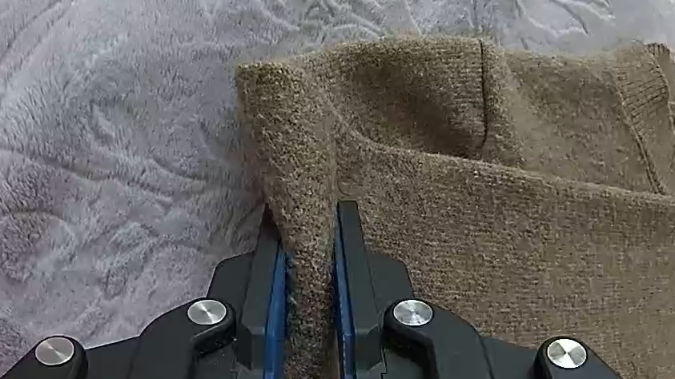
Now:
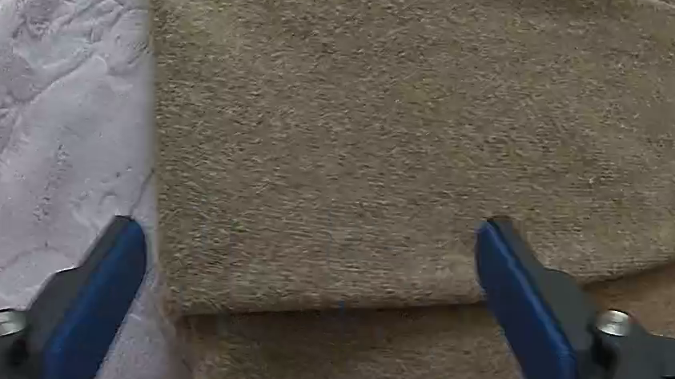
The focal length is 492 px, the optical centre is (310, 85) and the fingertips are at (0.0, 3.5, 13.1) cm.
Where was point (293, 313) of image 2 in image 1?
out of view
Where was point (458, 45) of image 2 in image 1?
[571, 300]
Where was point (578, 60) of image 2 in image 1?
[659, 291]
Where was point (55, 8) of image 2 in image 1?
[45, 232]
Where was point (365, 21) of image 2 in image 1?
[488, 288]
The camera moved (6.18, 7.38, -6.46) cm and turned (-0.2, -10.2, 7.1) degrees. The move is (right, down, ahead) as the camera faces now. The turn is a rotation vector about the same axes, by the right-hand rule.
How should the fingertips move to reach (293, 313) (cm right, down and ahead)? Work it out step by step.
Same point in image 1: out of view, so can't triangulate
Depth by eye ≈ 14.0 cm
Right of the camera ≈ -0.5 cm
Down from the camera ≈ 7.0 cm
Offset = (right, down, depth) − fingertips = (-0.5, 7.0, 14.0) − (0.0, 3.5, 13.1) = (-0.5, 3.5, 0.9) cm
Would the fingertips close on that exact spot? no
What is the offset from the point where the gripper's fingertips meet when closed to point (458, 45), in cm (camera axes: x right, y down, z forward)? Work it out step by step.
Same point in image 1: (571, 300)
Lens distortion: too large to triangulate
Depth by eye ≈ 18.4 cm
Right of the camera ≈ 5.7 cm
Down from the camera ≈ -1.5 cm
Offset = (right, down, depth) − fingertips = (5.7, -1.5, 18.4) − (0.0, 3.5, 13.1) = (5.7, -5.0, 5.3) cm
Would the fingertips close on that exact spot? no
